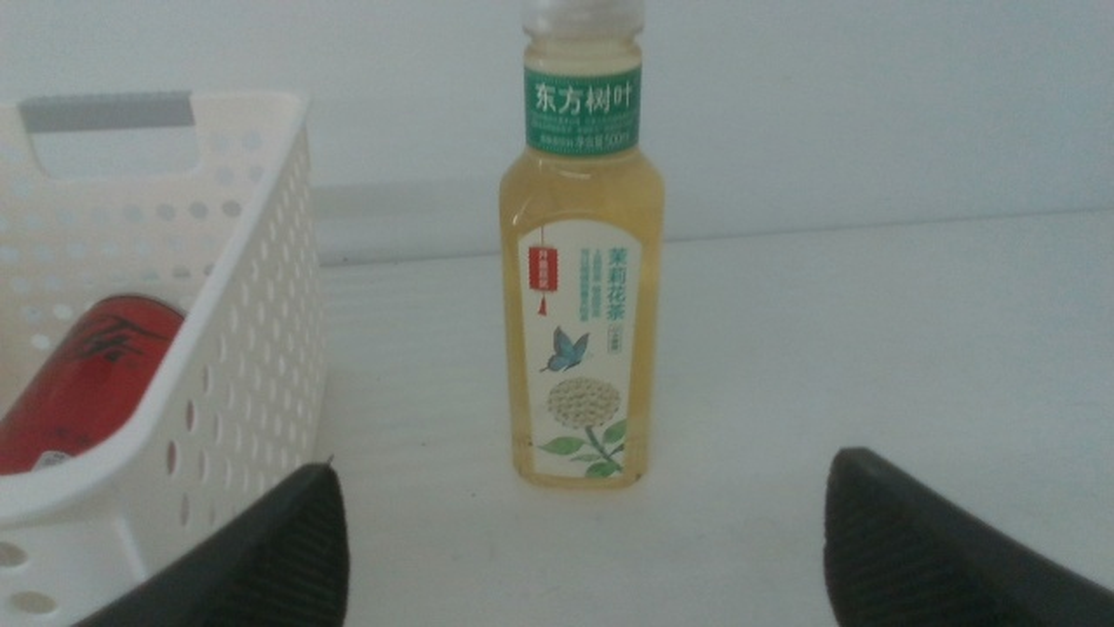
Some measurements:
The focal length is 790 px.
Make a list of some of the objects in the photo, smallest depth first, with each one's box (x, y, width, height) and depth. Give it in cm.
- white plastic basket: [0, 92, 324, 535], 22.2 cm
- red can: [0, 294, 183, 181], 30.5 cm

